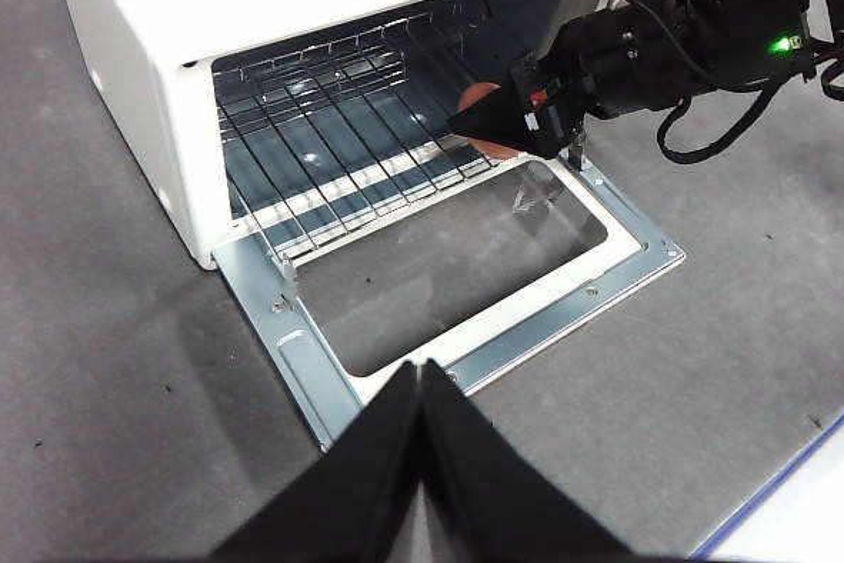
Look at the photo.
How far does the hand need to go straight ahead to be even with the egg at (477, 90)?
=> about 14.4 inches
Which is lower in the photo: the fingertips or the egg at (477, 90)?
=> the fingertips
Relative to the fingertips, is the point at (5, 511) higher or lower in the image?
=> lower
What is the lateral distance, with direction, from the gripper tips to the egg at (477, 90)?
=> right by 1.6 inches
